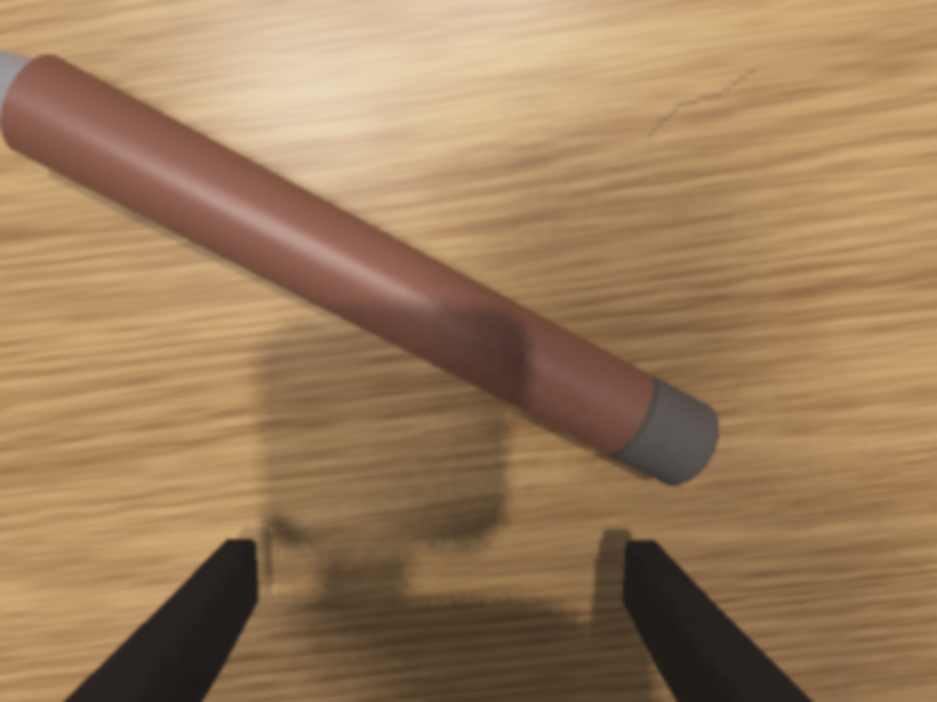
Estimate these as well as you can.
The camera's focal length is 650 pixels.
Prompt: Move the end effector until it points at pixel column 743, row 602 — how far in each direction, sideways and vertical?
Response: 0.053 meters to the right / 0.013 meters down

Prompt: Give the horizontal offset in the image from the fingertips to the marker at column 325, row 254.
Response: 0.015 meters to the left

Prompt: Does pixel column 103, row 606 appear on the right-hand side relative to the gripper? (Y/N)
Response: N

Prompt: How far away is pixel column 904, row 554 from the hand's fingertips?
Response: 0.081 meters

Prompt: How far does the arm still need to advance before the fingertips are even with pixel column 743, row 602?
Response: 0.013 meters

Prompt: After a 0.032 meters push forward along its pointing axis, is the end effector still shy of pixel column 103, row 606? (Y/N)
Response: N

